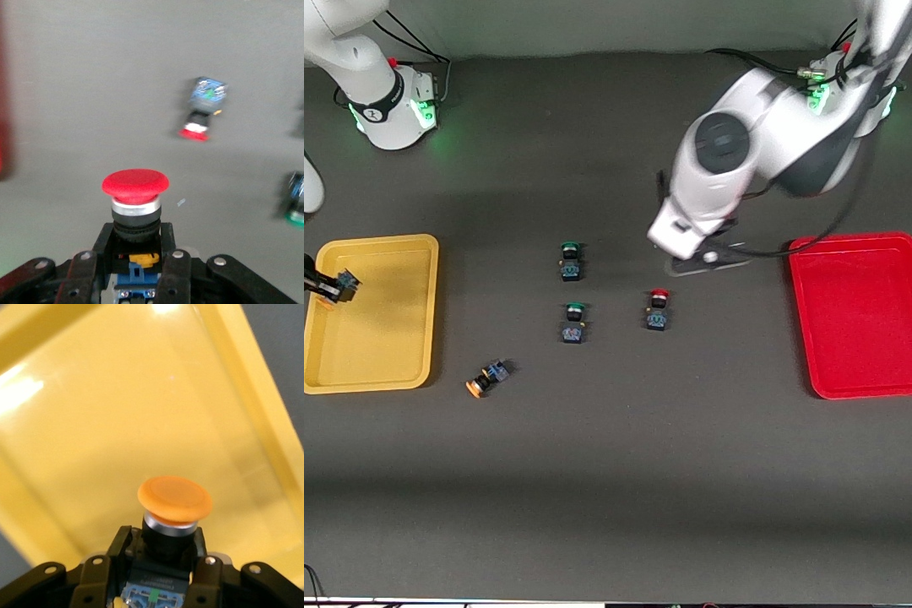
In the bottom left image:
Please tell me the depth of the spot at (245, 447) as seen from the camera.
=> 22.5 centimetres.
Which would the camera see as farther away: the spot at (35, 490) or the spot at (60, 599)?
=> The spot at (35, 490).
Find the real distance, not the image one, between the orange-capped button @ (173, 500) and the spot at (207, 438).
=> 11.4 centimetres.
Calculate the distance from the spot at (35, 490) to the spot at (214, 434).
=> 18.2 centimetres.
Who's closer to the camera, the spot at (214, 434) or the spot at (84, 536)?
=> The spot at (214, 434).
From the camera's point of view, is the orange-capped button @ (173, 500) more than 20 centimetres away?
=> No.
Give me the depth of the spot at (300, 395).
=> 21.0 centimetres.
